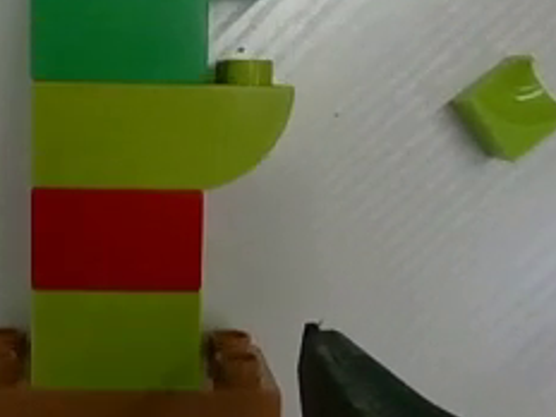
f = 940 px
Question: For the green lego at (509, 111) to end up horizontally centred in the image, which way sideways does it need to move?
(a) right (b) left
Answer: (b)

Question: Is the width of the green lego at (509, 111) greater than 1.3 inches?
(a) No (b) Yes
Answer: (a)

